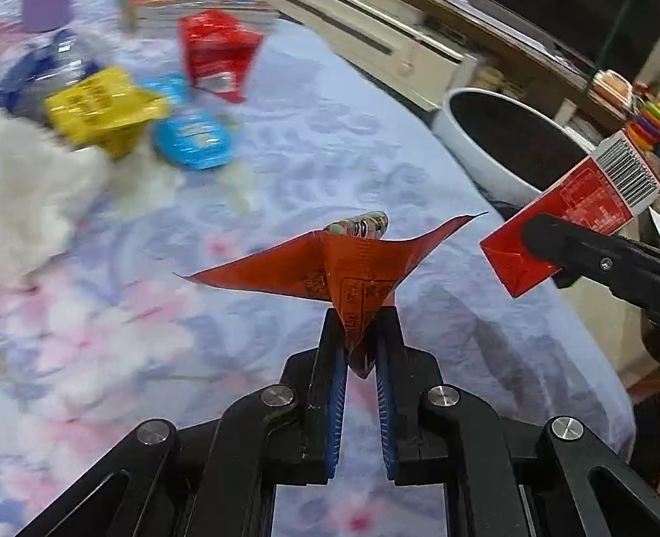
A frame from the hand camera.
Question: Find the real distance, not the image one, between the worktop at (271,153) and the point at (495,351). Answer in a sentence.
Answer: I'd say 0.182 meters.

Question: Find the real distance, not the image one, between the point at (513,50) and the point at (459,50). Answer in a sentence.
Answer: I'd say 0.202 meters.

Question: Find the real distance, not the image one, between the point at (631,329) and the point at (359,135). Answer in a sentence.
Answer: I'd say 0.565 meters.

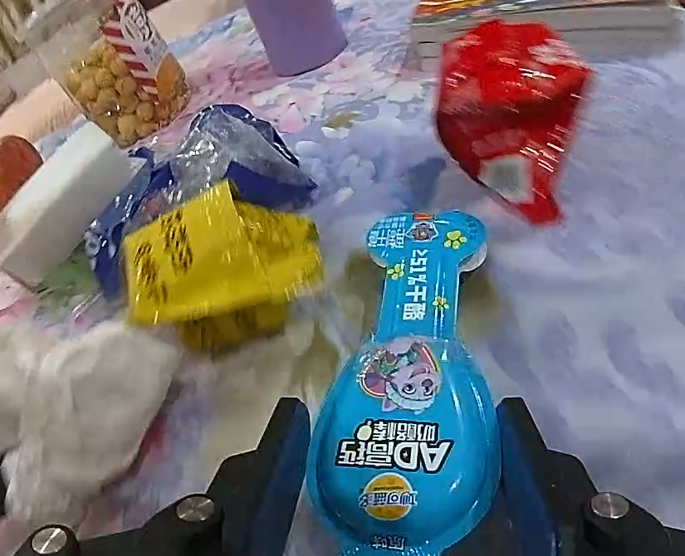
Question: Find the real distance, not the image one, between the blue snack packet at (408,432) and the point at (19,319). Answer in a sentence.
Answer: I'd say 0.263 meters.

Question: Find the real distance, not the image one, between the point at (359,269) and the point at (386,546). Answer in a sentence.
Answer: I'd say 0.104 meters.

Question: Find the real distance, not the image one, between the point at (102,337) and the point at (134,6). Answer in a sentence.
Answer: I'd say 0.321 meters.

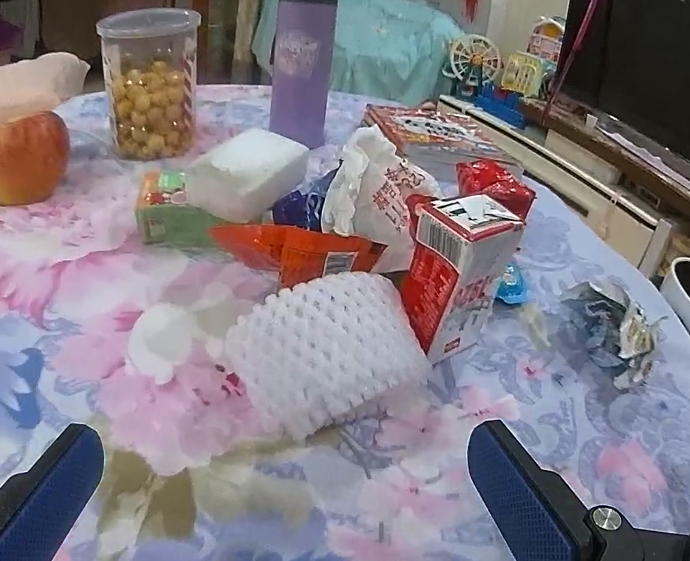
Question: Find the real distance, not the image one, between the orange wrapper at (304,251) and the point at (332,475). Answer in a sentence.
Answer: I'd say 0.103 meters.

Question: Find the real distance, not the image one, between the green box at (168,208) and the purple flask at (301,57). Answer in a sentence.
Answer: I'd say 0.244 meters.

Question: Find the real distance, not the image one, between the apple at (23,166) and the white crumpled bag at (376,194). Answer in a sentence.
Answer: I'd say 0.288 meters.

